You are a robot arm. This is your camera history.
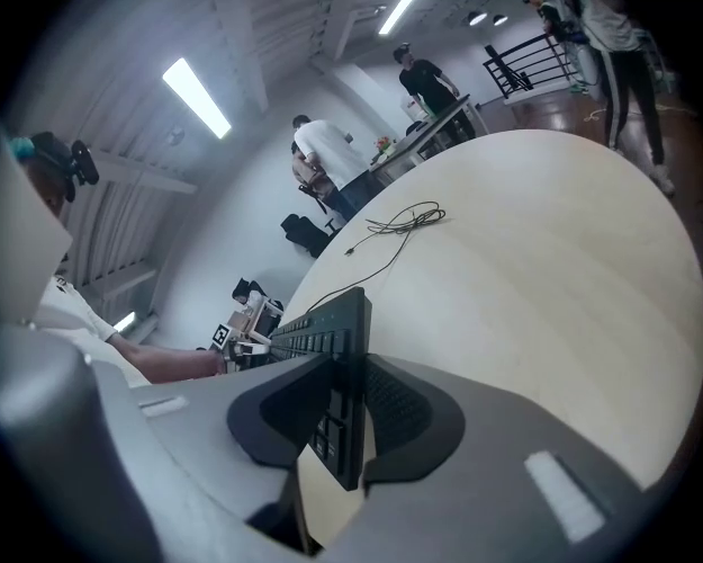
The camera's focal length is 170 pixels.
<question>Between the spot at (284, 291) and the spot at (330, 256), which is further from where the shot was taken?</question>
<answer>spot at (284, 291)</answer>
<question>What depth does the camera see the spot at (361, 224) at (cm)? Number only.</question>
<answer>64</answer>
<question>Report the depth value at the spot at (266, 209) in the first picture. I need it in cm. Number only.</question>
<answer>226</answer>
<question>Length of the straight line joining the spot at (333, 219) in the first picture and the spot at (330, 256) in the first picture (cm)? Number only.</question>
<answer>195</answer>
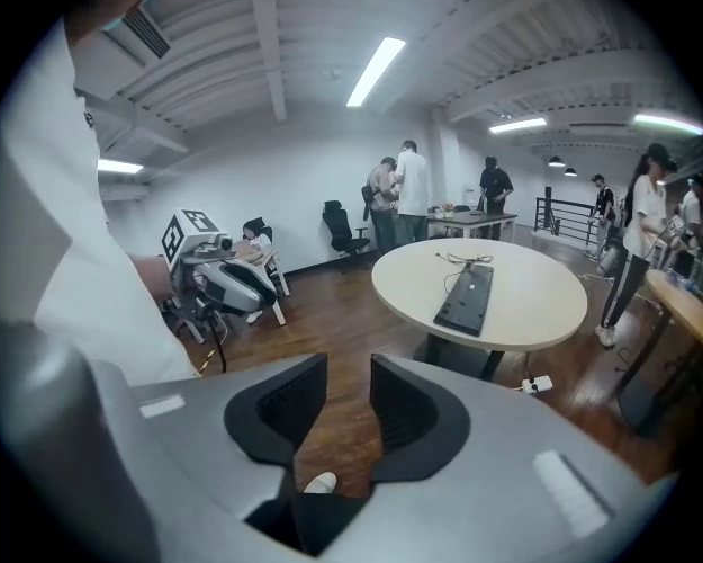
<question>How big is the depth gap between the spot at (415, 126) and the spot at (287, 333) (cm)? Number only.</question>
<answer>107</answer>
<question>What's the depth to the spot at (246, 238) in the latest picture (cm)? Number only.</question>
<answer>198</answer>
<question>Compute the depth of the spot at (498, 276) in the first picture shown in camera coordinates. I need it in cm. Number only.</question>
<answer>15</answer>
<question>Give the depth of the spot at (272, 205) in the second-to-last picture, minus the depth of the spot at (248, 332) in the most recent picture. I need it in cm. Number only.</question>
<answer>79</answer>
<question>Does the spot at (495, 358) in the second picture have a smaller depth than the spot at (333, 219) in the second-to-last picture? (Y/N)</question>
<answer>Y</answer>
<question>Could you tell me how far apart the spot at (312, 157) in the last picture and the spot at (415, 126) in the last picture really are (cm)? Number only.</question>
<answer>219</answer>
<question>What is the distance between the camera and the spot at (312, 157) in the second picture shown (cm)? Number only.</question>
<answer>219</answer>
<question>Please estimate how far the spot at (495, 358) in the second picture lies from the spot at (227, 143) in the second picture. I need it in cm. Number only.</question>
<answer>368</answer>
